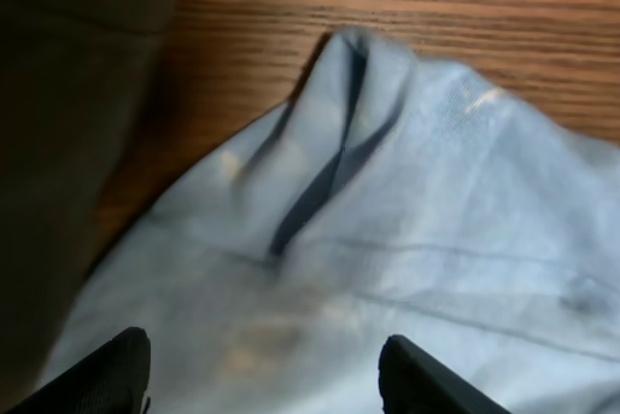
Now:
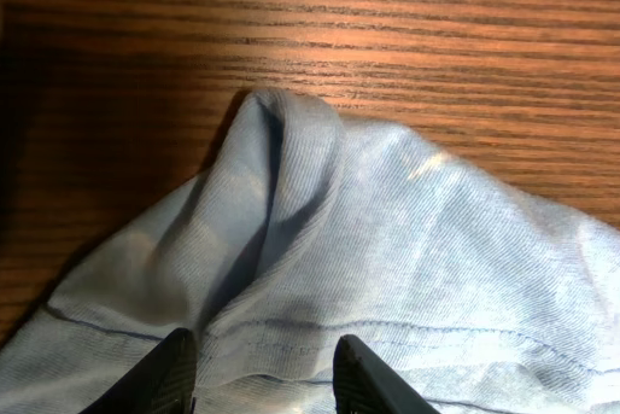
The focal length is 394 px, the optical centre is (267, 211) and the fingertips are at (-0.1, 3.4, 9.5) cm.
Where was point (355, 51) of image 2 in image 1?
[421, 2]
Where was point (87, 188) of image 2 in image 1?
[190, 116]
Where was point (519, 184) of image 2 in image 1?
[564, 125]
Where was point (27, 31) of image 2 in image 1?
out of view
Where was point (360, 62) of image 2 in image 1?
[425, 12]
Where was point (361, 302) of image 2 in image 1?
[419, 226]
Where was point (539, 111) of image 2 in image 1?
[585, 58]
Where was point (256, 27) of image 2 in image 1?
out of view
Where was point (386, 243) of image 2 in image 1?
[443, 172]
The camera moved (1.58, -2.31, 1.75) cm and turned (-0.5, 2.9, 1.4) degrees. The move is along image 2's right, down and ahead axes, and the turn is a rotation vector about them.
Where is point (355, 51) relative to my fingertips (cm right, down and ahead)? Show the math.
In image 1: (421, 2)
Lens distortion: small
With the camera's turn undone = (421, 2) rotated by (0.5, -2.9, -1.4) degrees = (394, -2)
Shift in y = -2 - 51 = -53 px
Pixels from centre = -2 - 211 = -213 px
Depth = (focal length * move down - pixels from centre * move ahead) / shift = (394 * (-2.31) - (-213) * 1.75) / (-53) = (-910.14 - (-372.75)) / (-53) = -537.39 / (-53) = 10.1 cm
Right of the camera = (x - centre x) * depth / focal length = (355 - 267) * 10.1 / 394 = 2.3 cm
Down from the camera = (y - centre y) * depth / focal length = (51 - 211) * 10.1 / 394 = -4.1 cm
Offset = (right, down, depth) - fingertips = (2.3, -4.1, 10.1) - (-0.1, 3.4, 9.5) = (2.4, -7.5, 0.6) cm
Would the fingertips close on that exact spot? no
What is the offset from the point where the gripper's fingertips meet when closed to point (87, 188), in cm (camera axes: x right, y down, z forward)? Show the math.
In image 1: (190, 116)
Lens distortion: small
With the camera's turn undone = (190, 116) rotated by (0.5, -2.9, -1.4) degrees = (166, 113)
Shift in x = 166 - 87 = 79 px
Pixels from centre = 166 - 267 = -101 px
Depth = (focal length * move right - pixels from centre * move ahead) / shift = (394 * 1.58 - (-101) * 1.75) / 79 = (622.52 - (-176.75)) / 79 = 799.27 / 79 = 10.1 cm
Right of the camera = (x - centre x) * depth / focal length = (87 - 267) * 10.1 / 394 = -4.6 cm
Down from the camera = (y - centre y) * depth / focal length = (188 - 211) * 10.1 / 394 = -0.6 cm
Offset = (right, down, depth) - fingertips = (-4.6, -0.6, 10.1) - (-0.1, 3.4, 9.5) = (-4.5, -4.0, 0.6) cm
Would the fingertips close on that exact spot? no
